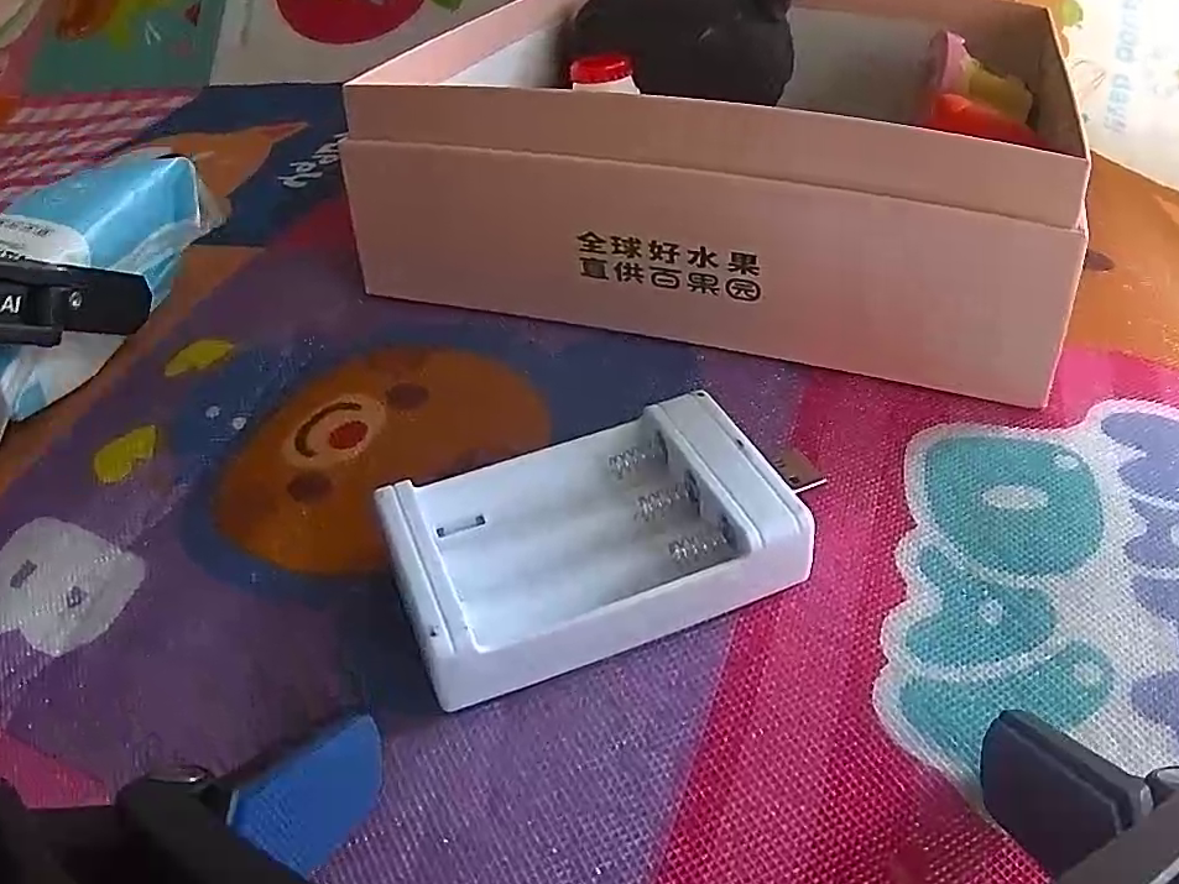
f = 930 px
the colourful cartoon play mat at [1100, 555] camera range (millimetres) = 184
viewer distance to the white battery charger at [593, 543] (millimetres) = 177
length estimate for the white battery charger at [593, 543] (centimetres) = 7.5
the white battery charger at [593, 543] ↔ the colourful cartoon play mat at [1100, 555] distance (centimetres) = 10.8
